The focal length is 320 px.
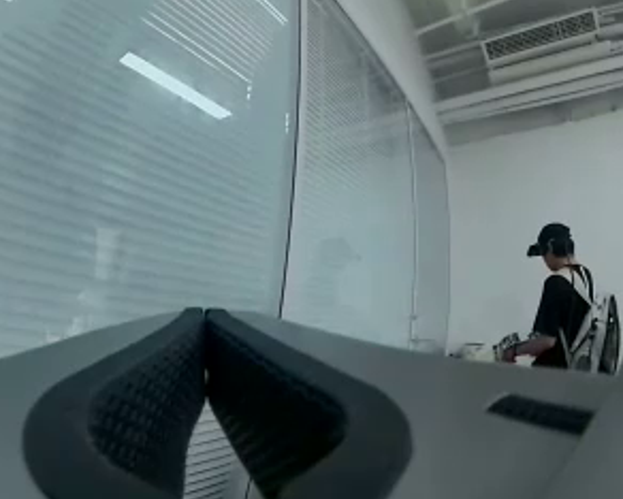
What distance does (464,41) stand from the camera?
2.310 metres

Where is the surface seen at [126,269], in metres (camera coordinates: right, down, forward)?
(-0.261, 0.042, 0.426)

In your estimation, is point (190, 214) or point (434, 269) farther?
point (434, 269)

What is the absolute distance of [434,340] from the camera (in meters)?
2.137

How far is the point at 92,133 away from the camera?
35.3cm

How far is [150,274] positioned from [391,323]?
1.113 m

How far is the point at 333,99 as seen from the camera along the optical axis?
964 millimetres

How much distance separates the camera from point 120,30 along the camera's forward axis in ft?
1.188

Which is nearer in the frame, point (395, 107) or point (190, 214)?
point (190, 214)

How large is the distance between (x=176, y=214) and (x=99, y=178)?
14.6 cm

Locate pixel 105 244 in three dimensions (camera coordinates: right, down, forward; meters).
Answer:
(-0.279, 0.006, 0.392)

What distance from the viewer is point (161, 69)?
1.438 ft

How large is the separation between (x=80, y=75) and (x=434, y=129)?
95.53 inches

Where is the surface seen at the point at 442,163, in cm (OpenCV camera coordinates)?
(102.6, -60.9, 249.3)

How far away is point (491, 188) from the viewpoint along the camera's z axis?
256.0 centimetres

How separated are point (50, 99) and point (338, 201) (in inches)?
31.02

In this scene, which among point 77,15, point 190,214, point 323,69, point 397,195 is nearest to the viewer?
point 77,15

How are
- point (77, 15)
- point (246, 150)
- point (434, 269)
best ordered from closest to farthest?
1. point (77, 15)
2. point (246, 150)
3. point (434, 269)

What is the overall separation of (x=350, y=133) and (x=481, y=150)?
6.724 feet

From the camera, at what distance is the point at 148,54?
0.413m

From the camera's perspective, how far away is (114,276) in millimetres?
409

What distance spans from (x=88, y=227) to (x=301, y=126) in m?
0.590

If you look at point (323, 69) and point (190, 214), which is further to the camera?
point (323, 69)
